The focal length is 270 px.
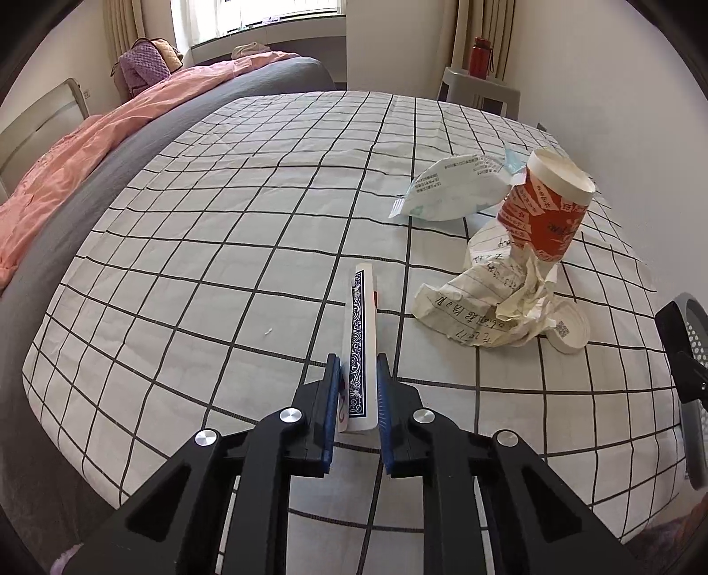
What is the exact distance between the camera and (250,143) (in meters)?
0.30

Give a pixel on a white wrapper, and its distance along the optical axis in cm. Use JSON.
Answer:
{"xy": [456, 188], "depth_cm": 17.2}

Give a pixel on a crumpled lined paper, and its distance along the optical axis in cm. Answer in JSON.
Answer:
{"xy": [495, 297], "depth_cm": 13.1}

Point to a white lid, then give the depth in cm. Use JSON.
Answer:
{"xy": [571, 330], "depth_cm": 14.9}

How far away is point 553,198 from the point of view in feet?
0.42

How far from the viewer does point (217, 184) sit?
242 millimetres

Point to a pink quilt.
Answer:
[88, 150]

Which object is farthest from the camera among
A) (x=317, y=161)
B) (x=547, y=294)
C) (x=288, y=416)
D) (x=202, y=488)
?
(x=317, y=161)

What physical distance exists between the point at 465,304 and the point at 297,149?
0.26 metres

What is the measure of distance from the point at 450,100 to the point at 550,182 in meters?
0.96

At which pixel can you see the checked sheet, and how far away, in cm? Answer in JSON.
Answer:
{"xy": [221, 247], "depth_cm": 19.0}

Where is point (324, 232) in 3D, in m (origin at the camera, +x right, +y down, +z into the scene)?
(-0.023, -0.051, 0.195)

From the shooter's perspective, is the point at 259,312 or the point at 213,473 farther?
the point at 259,312

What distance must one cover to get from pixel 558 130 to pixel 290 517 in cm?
134.6

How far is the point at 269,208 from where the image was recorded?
8.41 inches

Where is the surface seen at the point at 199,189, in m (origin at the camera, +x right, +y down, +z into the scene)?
(-0.169, -0.123, 0.241)

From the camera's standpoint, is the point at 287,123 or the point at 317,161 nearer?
the point at 317,161

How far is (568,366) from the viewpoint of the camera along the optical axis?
0.14 metres

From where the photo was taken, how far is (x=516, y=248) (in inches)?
5.40

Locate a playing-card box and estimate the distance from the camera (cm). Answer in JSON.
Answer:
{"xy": [362, 345], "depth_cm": 12.6}

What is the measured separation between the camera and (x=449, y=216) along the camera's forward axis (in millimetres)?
186

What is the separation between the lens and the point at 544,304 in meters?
0.12

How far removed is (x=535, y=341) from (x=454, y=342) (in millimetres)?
59
